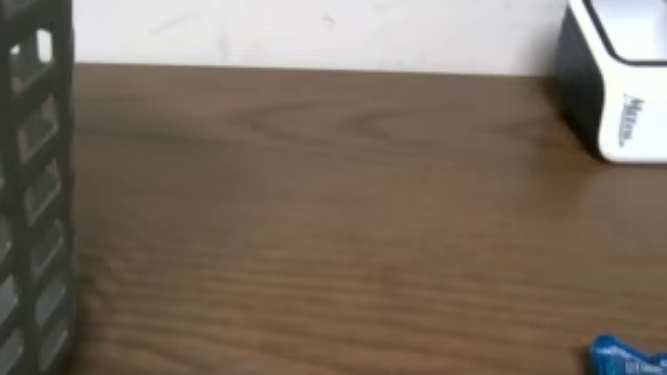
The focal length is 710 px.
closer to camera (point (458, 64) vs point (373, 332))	point (373, 332)
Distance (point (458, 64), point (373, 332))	337 mm
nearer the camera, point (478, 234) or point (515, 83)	point (478, 234)
